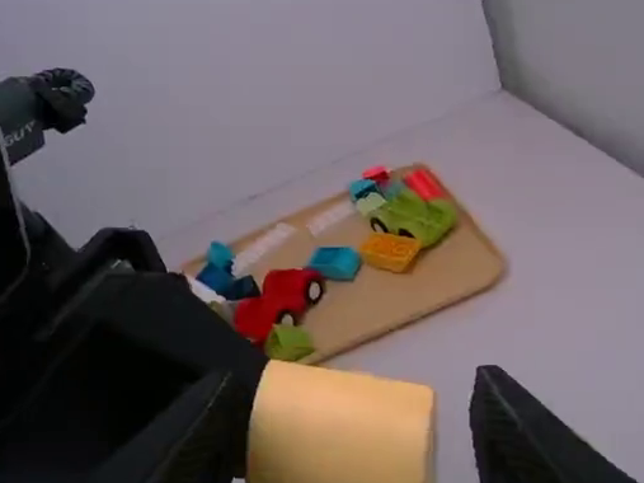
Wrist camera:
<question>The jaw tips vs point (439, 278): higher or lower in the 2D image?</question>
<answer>lower</answer>
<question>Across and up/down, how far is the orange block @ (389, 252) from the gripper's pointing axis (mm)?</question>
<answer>34 millimeters right, 188 millimeters down</answer>
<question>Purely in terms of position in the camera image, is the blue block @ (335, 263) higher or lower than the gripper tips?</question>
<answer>higher</answer>
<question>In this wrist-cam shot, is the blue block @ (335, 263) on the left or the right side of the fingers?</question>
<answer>left</answer>
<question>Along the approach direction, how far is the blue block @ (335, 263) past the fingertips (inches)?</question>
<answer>15.1 inches</answer>
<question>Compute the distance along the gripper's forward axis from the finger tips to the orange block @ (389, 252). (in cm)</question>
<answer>37.5 centimeters</answer>
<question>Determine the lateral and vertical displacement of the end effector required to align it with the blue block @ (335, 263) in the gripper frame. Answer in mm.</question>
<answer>21 millimeters left, 206 millimeters down</answer>
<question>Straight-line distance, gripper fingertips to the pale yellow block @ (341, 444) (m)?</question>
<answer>0.015 meters</answer>
